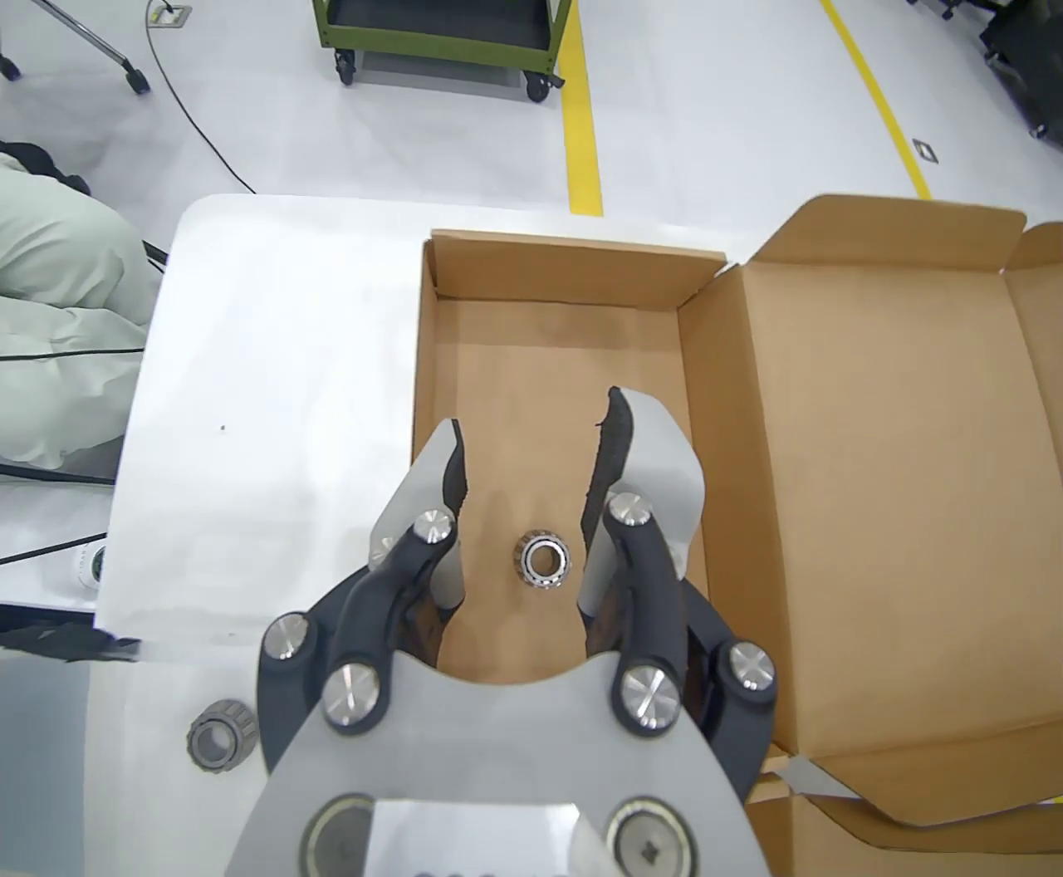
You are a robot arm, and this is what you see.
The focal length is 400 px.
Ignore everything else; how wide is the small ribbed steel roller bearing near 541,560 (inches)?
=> My estimate is 1.4 in.
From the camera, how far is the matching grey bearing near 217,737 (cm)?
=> Roughly 21.8 cm from the viewpoint.
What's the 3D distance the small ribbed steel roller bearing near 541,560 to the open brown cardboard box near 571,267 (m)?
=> I'd say 0.201 m.
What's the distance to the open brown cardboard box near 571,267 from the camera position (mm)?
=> 273 mm, roughly.
